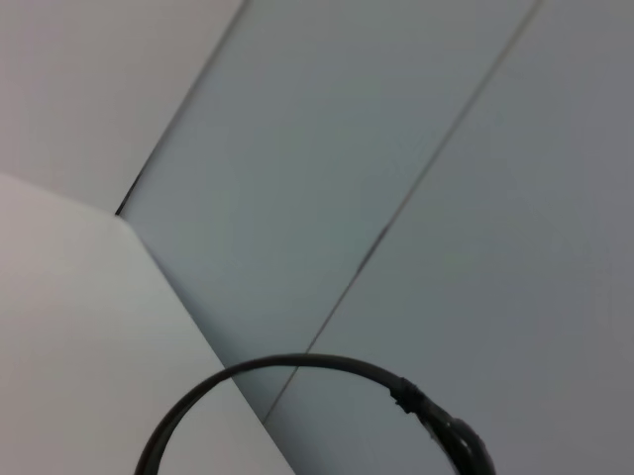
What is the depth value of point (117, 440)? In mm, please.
391 mm
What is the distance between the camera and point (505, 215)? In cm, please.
42.7 cm
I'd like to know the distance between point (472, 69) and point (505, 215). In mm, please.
135 mm
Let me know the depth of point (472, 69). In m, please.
0.488 m
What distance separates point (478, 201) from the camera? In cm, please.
44.6 cm
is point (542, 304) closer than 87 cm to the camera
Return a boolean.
true
